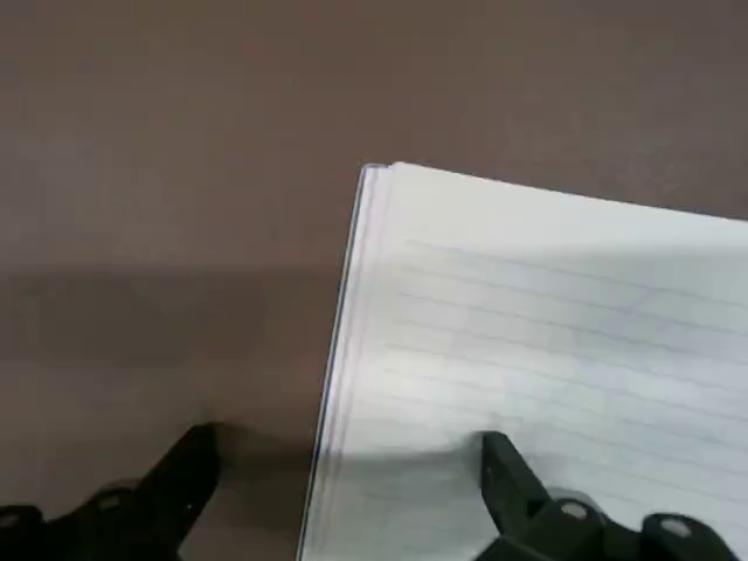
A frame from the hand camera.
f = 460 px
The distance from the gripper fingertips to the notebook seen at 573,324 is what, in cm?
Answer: 8.1
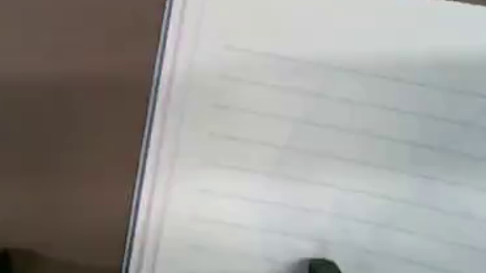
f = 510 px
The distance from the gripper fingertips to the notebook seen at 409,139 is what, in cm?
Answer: 8.1
